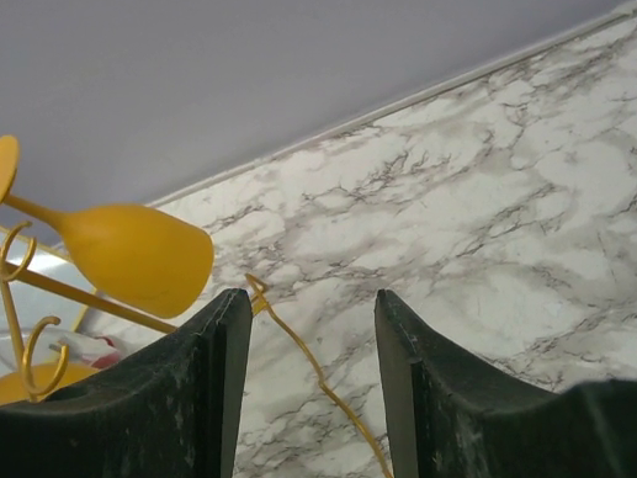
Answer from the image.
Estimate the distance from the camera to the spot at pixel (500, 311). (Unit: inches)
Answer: The range from the camera to the spot at pixel (500, 311) is 18.5 inches.
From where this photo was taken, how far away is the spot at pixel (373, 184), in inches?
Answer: The spot at pixel (373, 184) lies at roughly 23.9 inches from the camera.
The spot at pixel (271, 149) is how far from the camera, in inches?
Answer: The spot at pixel (271, 149) sits 28.3 inches from the camera.
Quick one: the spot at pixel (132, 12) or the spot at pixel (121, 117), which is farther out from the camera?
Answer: Between the spot at pixel (121, 117) and the spot at pixel (132, 12), the greater distance from the camera belongs to the spot at pixel (121, 117).
